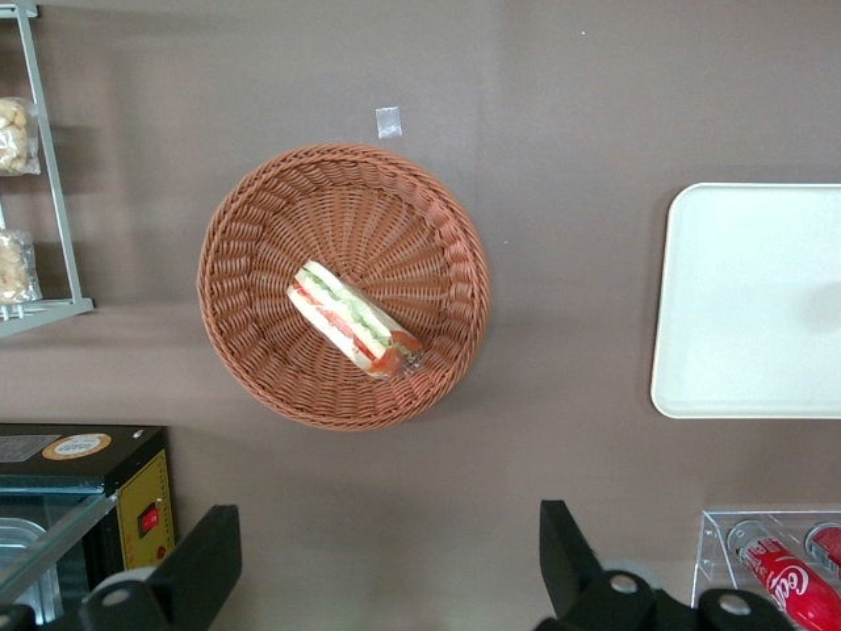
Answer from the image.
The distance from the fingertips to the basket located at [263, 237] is 17.3 in.
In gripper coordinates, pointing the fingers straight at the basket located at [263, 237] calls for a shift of 6.2 in to the left and 3.1 in up.
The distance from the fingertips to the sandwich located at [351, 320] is 12.6 in.
